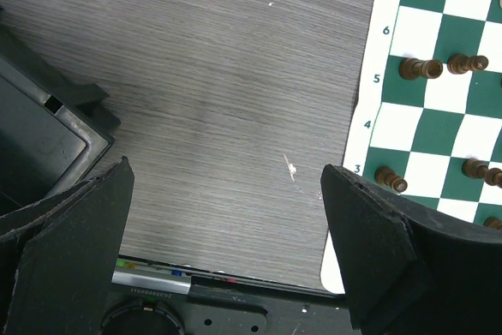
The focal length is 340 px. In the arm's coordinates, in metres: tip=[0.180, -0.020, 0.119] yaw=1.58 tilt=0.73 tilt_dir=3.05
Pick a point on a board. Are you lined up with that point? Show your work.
Board: at (419, 127)
Spot straight below the gripper: (217, 133)
Offset right in the picture ≈ 0.163 m
Offset up in the picture ≈ 0.002 m
Picture right, in the arm's axes = (cos(yaw), sin(yaw)) = (cos(1.58), sin(1.58)) = (-0.009, 1.000)
Picture up, in the arm's axes = (-sin(yaw), cos(yaw)) = (-1.000, -0.009)
Move = offset right · picture right + offset up · picture up = 0.163 · (-0.009, 1.000) + 0.002 · (-1.000, -0.009) = (-0.003, 0.163) m
Goal = tip + move = (0.180, -0.020) + (-0.003, 0.163) = (0.177, 0.143) m
Length of the move = √((-0.003)² + 0.163²) = 0.163 m
Lined up (within 0.02 m)? 0.163 ≥ 0.02, so no
